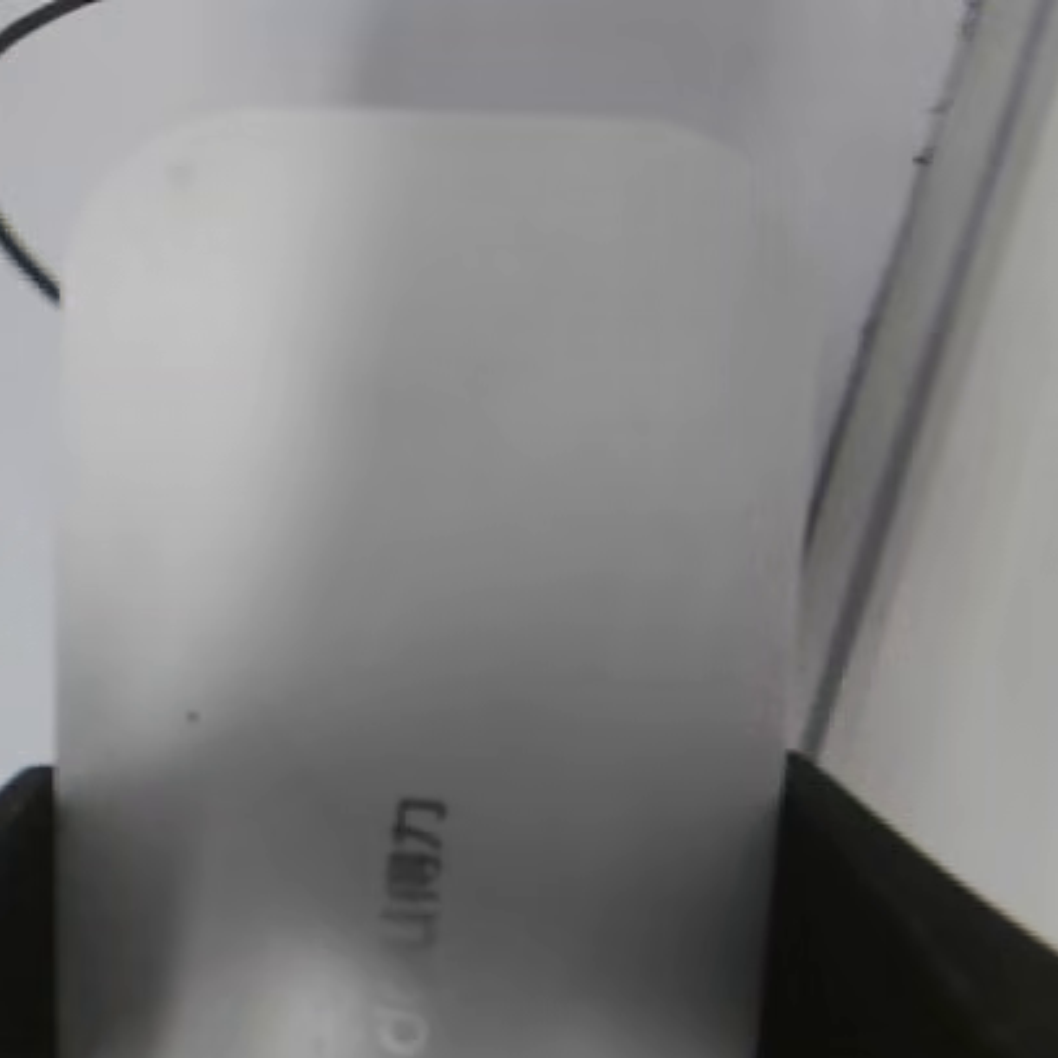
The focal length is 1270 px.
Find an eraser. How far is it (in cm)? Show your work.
Pixel: (414, 674)
Endpoints: (60, 674), (780, 685)
Apparent span = √((780 − 60)² + (685 − 674)²) = 720 px
Actual span ≈ 6.0 cm
Depth = focal length × actual span ÷ apparent span = 1270 × 6.0 ÷ 720 = 10.6 cm
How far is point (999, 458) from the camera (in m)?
0.238
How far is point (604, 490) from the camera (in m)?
0.103
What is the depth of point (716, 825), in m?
0.107
